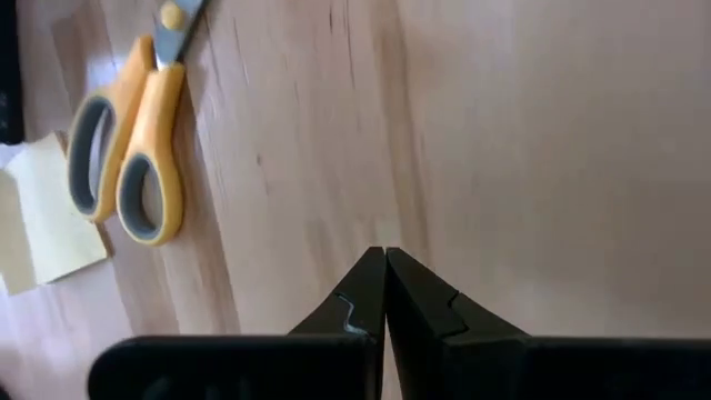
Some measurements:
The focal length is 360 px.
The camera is 4.9 inches above the table.
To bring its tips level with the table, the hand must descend 1.0 inches.
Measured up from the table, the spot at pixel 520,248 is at 0.0 inches.
